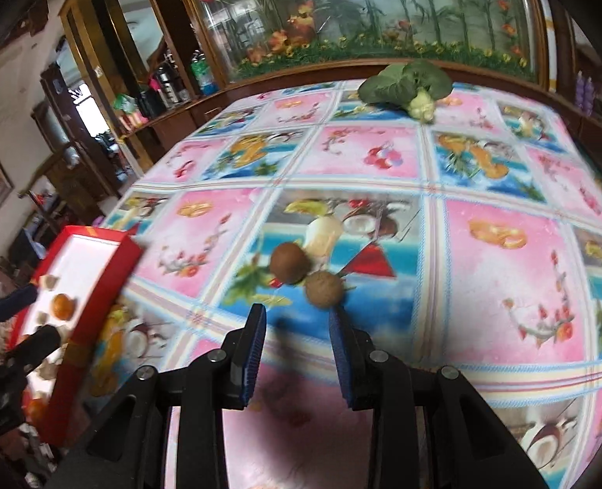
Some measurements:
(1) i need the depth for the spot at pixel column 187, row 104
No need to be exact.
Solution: 1179 mm
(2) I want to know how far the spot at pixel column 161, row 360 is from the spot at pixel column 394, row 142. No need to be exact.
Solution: 303 mm
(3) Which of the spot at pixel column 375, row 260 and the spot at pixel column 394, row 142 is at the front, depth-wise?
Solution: the spot at pixel column 375, row 260
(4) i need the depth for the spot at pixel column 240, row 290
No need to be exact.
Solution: 160 mm
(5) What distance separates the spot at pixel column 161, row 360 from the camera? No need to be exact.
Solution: 134 mm
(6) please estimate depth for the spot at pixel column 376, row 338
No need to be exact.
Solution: 117 mm
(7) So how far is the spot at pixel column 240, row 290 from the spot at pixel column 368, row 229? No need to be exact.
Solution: 100 mm
